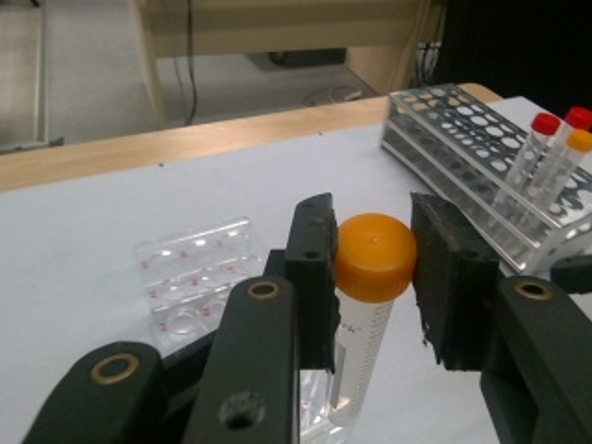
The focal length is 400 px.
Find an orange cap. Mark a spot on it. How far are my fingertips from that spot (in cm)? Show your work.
Where the fingertips would meet: pixel (367, 245), depth ≈ 11.2 cm
Orange cap: pixel (376, 252), depth ≈ 9.2 cm
Forward = object depth - fingertip depth = 9.2 - 11.2 = -2.0 cm
Right of the fingertips ≈ 0.0 cm
Down from the fingertips ≈ 0.1 cm
Distance = sqrt(forward^2 + right^2 + down^2) = sqrt((-2.0)^2 + 0.0^2 + 0.1^2) = 2.0 cm
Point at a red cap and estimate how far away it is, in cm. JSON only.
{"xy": [544, 124], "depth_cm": 32.4}
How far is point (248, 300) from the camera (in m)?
0.069
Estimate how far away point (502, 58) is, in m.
1.362
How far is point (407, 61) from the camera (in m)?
1.876
